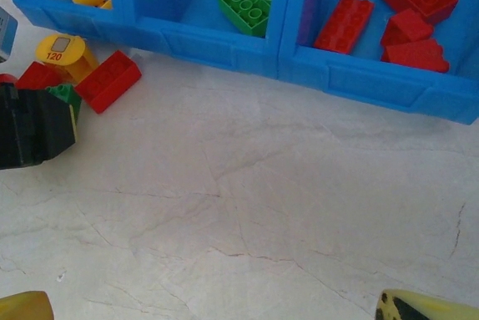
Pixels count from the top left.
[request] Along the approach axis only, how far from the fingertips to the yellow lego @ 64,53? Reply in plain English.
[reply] The yellow lego @ 64,53 lies ahead of the gripper tips, along the gripper axis, by 30.8 cm.
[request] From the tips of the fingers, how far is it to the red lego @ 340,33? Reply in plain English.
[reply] From the fingertips, the distance to the red lego @ 340,33 comes to 29.4 cm.
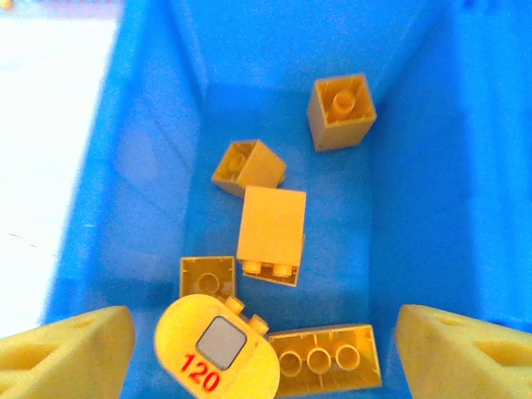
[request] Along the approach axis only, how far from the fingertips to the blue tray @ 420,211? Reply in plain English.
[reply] The blue tray lies ahead of the gripper tips, along the gripper axis, by 6.4 cm.
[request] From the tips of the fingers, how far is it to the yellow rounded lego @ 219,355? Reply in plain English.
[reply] From the fingertips, the distance to the yellow rounded lego @ 219,355 comes to 6.8 cm.
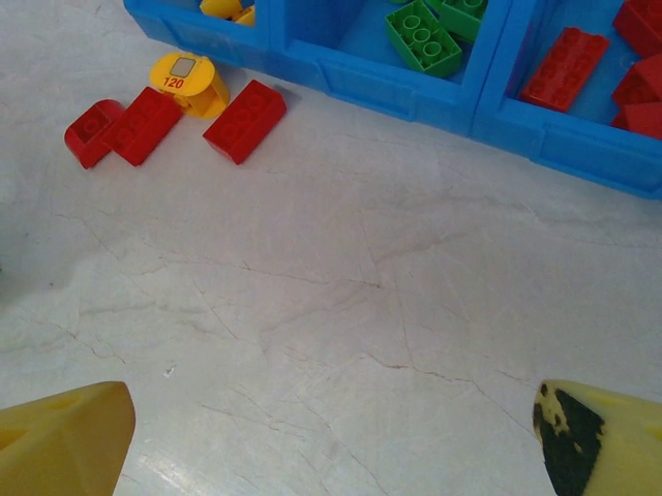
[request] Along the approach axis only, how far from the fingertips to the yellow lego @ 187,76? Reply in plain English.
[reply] The yellow lego @ 187,76 lies ahead of the gripper tips, along the gripper axis, by 29.4 cm.
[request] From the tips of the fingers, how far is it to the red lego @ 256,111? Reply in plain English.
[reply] From the fingertips, the distance to the red lego @ 256,111 comes to 27.5 cm.
